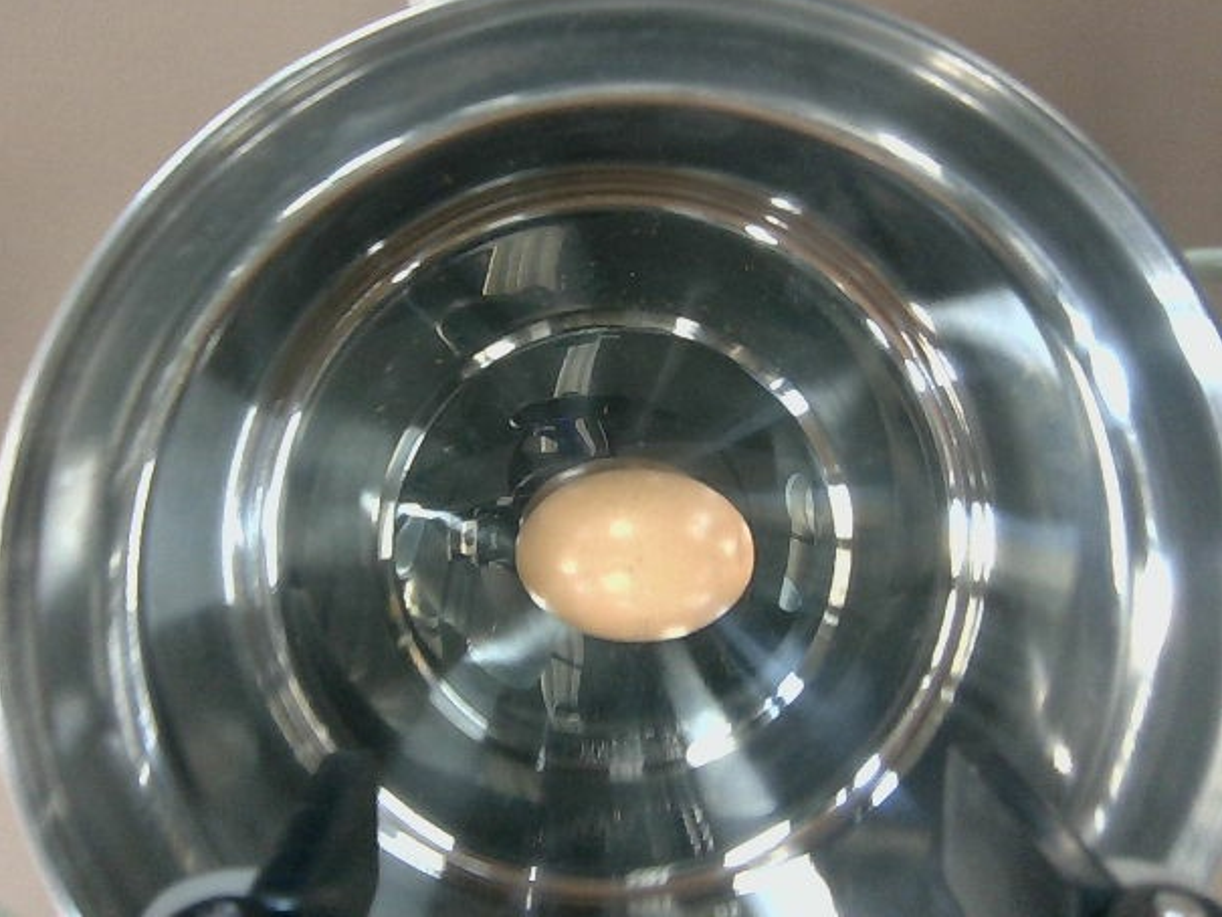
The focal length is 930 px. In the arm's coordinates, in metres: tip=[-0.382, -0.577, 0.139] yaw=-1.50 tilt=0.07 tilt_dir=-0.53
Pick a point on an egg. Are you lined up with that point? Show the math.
Egg: pixel (633, 552)
Where the gripper would land: (621, 654)
Offset right in the image ≈ 0.003 m
Offset up in the image ≈ 0.027 m
Image right, in the arm's axes = (cos(yaw), sin(yaw)) = (cos(-1.50), sin(-1.50)) = (0.071, -0.997)
Image up, in the arm's axes = (-sin(yaw), cos(yaw)) = (0.997, 0.071)
Move = offset right · image right + offset up · image up = 0.003 · (0.071, -0.997) + 0.027 · (0.997, 0.071) = (0.027, -0.001) m
New position = tip + move = (-0.382, -0.577) + (0.027, -0.001) = (-0.355, -0.578) m
Length of the move = √(0.027² + (-0.001)²) = 0.027 m
Lined up (within 0.02 m)? 0.027 ≥ 0.02, so no
